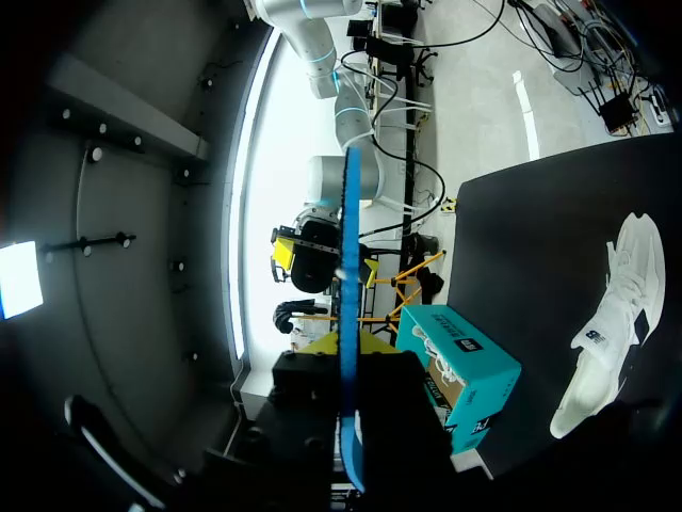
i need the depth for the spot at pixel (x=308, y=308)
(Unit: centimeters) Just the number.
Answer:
255.2
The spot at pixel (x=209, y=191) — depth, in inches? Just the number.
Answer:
105.9
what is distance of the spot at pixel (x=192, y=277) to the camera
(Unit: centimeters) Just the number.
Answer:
278.6
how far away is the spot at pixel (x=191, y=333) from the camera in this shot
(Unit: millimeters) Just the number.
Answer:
2835
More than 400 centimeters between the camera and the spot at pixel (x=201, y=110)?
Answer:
no
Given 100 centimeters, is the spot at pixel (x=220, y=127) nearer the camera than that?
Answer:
no
